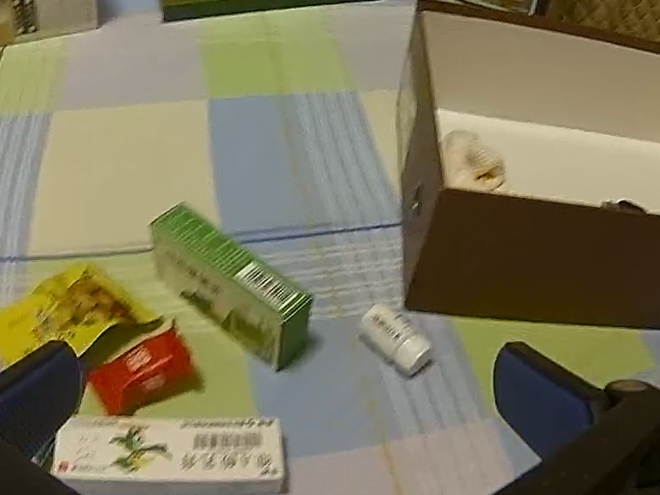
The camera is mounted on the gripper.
Input: With pixel x increasing to the right, is the red packet at x=140, y=373's x-coordinate minus the image centre's x positive or negative?
Output: Negative.
Input: A horizontal scan of the image sees the red packet at x=140, y=373 before the small white bottle at x=395, y=338. At which edge, right or left, does the scan finish?
Output: Right.
Input: If a tool sweeps the yellow packet at x=66, y=312 rightward in the camera image, does the yellow packet at x=66, y=312 get closer to the small white bottle at x=395, y=338?
Output: Yes.
Input: Would pulling the flat white box at x=171, y=456 to the right bring it closer to the centre of the photo?
Output: Yes.
